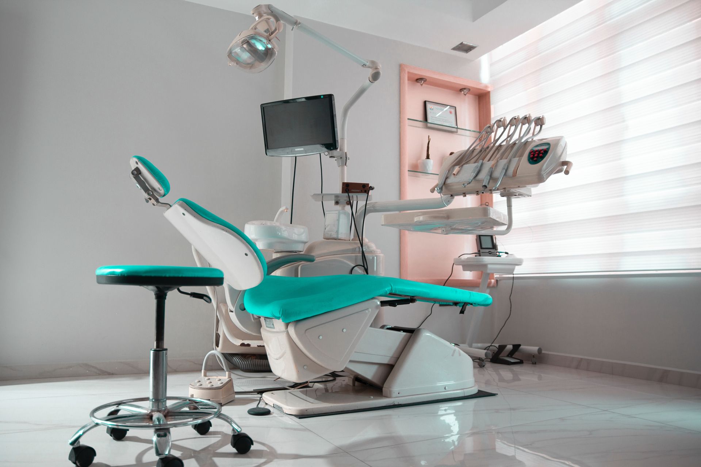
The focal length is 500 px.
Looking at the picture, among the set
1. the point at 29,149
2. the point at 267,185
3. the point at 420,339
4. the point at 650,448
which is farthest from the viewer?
the point at 267,185

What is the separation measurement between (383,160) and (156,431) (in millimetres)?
2901

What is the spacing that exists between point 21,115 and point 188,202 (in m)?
2.31

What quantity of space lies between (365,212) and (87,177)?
74.4 inches

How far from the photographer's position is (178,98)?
11.6 ft

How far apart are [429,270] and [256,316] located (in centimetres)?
216

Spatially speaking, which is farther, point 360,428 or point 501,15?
point 501,15

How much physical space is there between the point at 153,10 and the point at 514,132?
276 cm

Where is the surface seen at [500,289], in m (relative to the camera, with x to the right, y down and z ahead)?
(1.29, 0.49, 4.28)

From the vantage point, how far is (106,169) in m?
3.31

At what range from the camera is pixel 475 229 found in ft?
8.48

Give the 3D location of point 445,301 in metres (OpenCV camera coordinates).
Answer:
(0.44, 0.32, 2.29)

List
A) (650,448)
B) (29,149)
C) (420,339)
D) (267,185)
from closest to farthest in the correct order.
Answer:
(650,448)
(420,339)
(29,149)
(267,185)

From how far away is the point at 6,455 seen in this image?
1543 millimetres

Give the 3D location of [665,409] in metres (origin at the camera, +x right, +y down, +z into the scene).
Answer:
(1.44, 0.81, 2.26)

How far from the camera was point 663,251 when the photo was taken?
3092 mm

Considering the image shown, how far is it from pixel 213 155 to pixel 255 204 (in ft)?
1.51

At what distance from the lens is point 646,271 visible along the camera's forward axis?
317 cm

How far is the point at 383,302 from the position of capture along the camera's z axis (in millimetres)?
2223

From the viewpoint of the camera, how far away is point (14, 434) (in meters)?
1.79

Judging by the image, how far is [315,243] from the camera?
273 centimetres

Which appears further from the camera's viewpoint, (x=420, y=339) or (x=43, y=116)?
(x=43, y=116)

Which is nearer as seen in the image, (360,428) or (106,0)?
(360,428)
